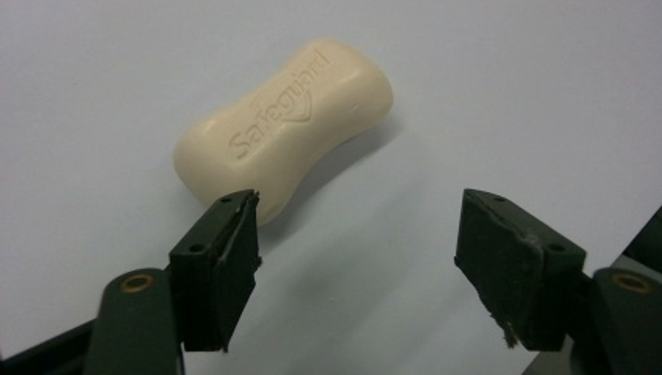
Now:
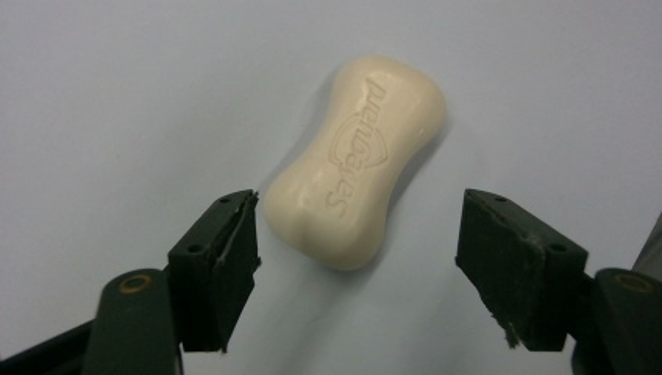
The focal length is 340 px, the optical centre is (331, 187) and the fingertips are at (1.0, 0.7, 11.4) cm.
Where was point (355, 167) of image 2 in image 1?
[273, 117]
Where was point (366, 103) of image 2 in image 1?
[306, 68]
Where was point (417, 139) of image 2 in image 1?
[349, 115]
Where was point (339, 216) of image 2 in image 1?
[237, 156]
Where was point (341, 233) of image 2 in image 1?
[233, 172]
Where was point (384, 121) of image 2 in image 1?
[318, 85]
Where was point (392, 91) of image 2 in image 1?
[335, 62]
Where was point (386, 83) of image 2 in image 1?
[331, 56]
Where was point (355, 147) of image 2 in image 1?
[280, 101]
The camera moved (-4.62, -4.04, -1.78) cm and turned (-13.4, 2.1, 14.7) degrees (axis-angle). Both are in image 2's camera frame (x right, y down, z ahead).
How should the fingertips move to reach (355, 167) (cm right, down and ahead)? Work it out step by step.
Same point in image 1: (273, 117)
Lens distortion: small
With the camera's turn undone = (273, 117) rotated by (13.4, -2.1, -14.7) degrees = (227, 49)
Parallax in x = 227 − 355 = -128 px
Pixels from centre = 227 − 331 = -104 px
Depth = (focal length × move right − pixels from centre × move ahead) / parallax = (340 × (-4.62) − (-104) × (-1.78)) / (-128) = (-1570.8 − 185.12) / (-128) = -1755.92 / (-128) = 13.7 cm
Right of the camera = (x − centre x) × depth / focal length = (355 − 331) × 13.7 / 340 = 1.0 cm
Down from the camera = (y − centre y) × depth / focal length = (167 − 187) × 13.7 / 340 = -0.8 cm
From the fingertips = (right, down, depth) − fingertips = (1.0, -0.8, 13.7) − (1.0, 0.7, 11.4) = (0.0, -1.5, 2.3) cm
Is that point where the fingertips would close? no
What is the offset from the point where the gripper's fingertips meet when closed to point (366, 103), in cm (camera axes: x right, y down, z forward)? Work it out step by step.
Same point in image 1: (306, 68)
Lens distortion: small
With the camera's turn undone = (306, 68) rotated by (13.4, -2.1, -14.7) degrees = (246, -17)
Parallax in x = 246 − 366 = -120 px
Pixels from centre = 246 − 331 = -85 px
Depth = (focal length × move right − pixels from centre × move ahead) / parallax = (340 × (-4.62) − (-85) × (-1.78)) / (-120) = (-1570.8 − 151.3) / (-120) = -1722.1 / (-120) = 14.4 cm
Right of the camera = (x − centre x) × depth / focal length = (366 − 331) × 14.4 / 340 = 1.5 cm
Down from the camera = (y − centre y) × depth / focal length = (103 − 187) × 14.4 / 340 = -3.6 cm
From the fingertips = (right, down, depth) − fingertips = (1.5, -3.6, 14.4) − (1.0, 0.7, 11.4) = (0.5, -4.3, 3.0) cm
Is that point where the fingertips would close? no
